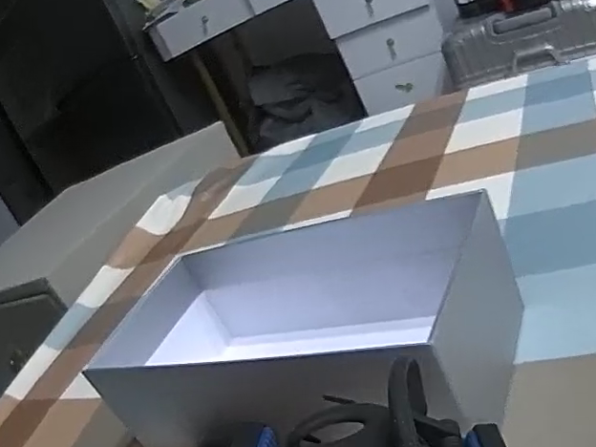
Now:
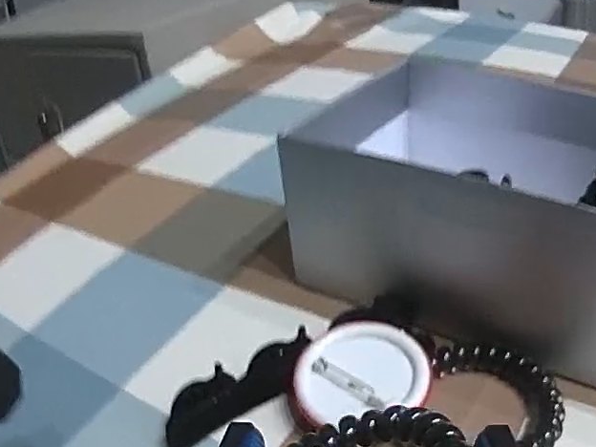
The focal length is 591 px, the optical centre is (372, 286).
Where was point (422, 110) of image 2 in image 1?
[216, 286]
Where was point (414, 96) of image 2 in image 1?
[205, 279]
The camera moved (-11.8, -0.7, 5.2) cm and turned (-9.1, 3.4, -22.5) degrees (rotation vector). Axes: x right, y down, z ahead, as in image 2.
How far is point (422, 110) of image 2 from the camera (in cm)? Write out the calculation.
In image 1: (216, 286)
Lens distortion: too large to triangulate
Depth by eye ≈ 26.8 cm
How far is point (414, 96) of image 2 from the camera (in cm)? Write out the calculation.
In image 1: (205, 279)
Lens distortion: too large to triangulate
Depth by eye ≈ 26.6 cm
